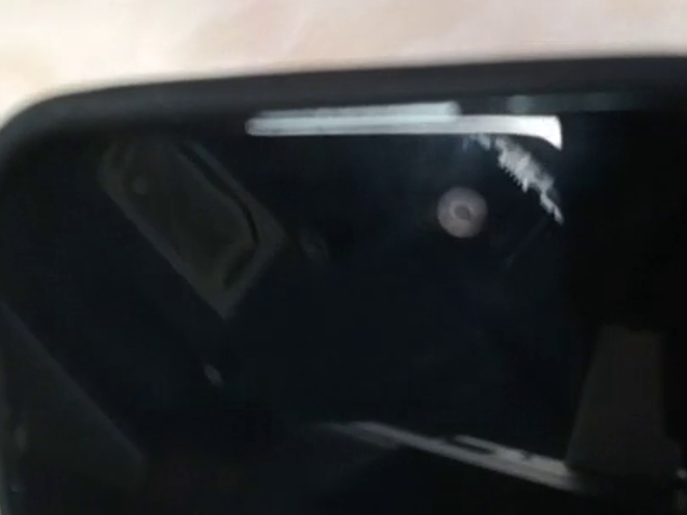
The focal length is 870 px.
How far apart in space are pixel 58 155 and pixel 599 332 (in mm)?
149

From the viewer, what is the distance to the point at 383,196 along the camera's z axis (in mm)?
216

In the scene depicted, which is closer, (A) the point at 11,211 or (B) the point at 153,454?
(B) the point at 153,454

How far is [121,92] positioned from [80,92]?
0.44 inches

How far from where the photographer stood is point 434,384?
207 millimetres

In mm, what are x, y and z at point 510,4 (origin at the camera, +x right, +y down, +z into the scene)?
(44, -68, 223)

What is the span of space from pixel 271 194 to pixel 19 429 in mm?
88

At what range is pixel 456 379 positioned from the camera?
0.207 metres

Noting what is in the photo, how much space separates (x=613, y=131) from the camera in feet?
0.707

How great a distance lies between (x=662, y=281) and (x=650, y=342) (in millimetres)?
16

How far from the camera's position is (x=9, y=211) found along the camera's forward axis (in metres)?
0.228

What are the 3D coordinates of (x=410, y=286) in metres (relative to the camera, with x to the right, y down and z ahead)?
(0.016, 0.007, 0.212)

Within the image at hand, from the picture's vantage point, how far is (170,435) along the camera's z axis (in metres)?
0.208

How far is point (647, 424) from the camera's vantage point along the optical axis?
0.662ft

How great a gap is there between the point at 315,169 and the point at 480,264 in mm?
48

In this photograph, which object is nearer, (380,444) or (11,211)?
(380,444)

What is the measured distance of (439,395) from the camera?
0.207 m

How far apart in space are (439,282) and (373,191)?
0.028 meters

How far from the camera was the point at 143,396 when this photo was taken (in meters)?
0.211

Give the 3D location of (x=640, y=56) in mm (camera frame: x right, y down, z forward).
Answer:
(79, -53, 219)
